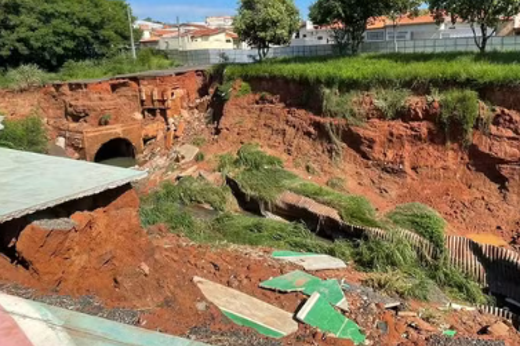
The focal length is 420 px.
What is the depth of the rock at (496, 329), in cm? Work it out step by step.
Edges: (479, 332), (509, 332)
Real size ≈ 39.6 cm
Apparent size = 509 - 479 = 30 px
Distance from the camera = focal length · real size / apparent size = 420 · 39.6 / 30 = 554.4 cm
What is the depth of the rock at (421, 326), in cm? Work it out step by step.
Edges: (410, 320), (436, 332)
Real size ≈ 36.4 cm
Apparent size = √((436 - 410)² + (332 - 320)²) = 29 px
Distance from the camera = focal length · real size / apparent size = 420 · 36.4 / 29 = 527.2 cm
